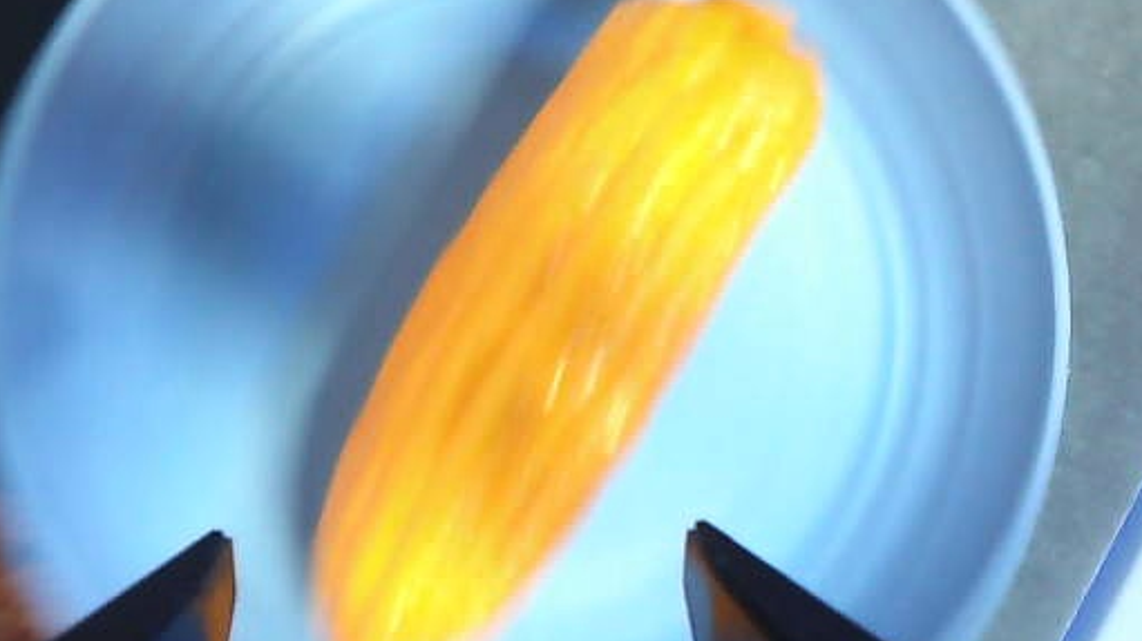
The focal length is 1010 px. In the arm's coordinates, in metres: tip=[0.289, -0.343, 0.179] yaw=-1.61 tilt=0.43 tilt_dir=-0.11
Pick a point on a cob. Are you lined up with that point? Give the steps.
Cob: pixel (573, 333)
Going straight down, the gripper lands at: (458, 492)
Offset right in the picture ~ 0.023 m
Offset up in the picture ~ 0.031 m
Picture right, in the arm's axes = (cos(yaw), sin(yaw)) = (cos(-1.61), sin(-1.61)) = (-0.039, -0.999)
Picture up, in the arm's axes = (-sin(yaw), cos(yaw)) = (0.999, -0.039)
Move = offset right * picture right + offset up * picture up = 0.023 * (-0.039, -0.999) + 0.031 * (0.999, -0.039) = (0.030, -0.024) m
Target = tip + move = (0.289, -0.343) + (0.030, -0.024) = (0.319, -0.367) m
Distance to move = sqrt(0.030**2 + (-0.024)**2) = 0.038 m
Lined up (within 0.02 m)? 0.038 >= 0.02, so no
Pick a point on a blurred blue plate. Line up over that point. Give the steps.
Blurred blue plate: pixel (177, 219)
Going straight down, the gripper lands at: (458, 492)
Offset right in the picture ~ -0.061 m
Offset up in the picture ~ 0.059 m
Picture right, in the arm's axes = (cos(yaw), sin(yaw)) = (cos(-1.61), sin(-1.61)) = (-0.039, -0.999)
Picture up, in the arm's axes = (-sin(yaw), cos(yaw)) = (0.999, -0.039)
Move = offset right * picture right + offset up * picture up = -0.061 * (-0.039, -0.999) + 0.059 * (0.999, -0.039) = (0.061, 0.059) m
Target = tip + move = (0.289, -0.343) + (0.061, 0.059) = (0.350, -0.284) m
Distance to move = sqrt(0.061**2 + 0.059**2) = 0.085 m
Already lined up (within 0.02 m)? 0.085 >= 0.02, so no
